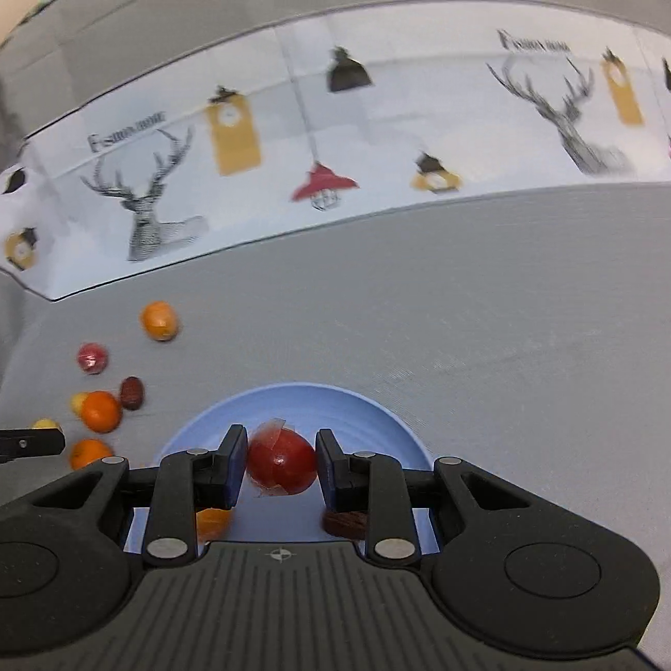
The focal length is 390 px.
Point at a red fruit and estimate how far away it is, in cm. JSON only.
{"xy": [92, 357], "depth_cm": 35.6}
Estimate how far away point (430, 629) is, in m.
0.036
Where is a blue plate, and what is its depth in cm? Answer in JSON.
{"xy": [361, 422], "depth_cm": 23.9}
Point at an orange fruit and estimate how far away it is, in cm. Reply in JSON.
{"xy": [100, 409], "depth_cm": 30.3}
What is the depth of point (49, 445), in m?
0.214
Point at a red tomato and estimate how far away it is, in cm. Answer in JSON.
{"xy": [281, 457], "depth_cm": 13.9}
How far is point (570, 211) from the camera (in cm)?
31.5
